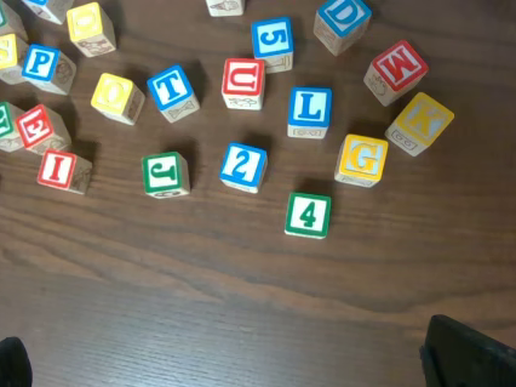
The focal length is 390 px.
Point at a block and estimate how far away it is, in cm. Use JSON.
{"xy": [396, 72], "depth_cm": 28.6}
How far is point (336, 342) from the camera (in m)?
0.304
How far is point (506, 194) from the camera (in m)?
0.294
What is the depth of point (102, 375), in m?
0.333
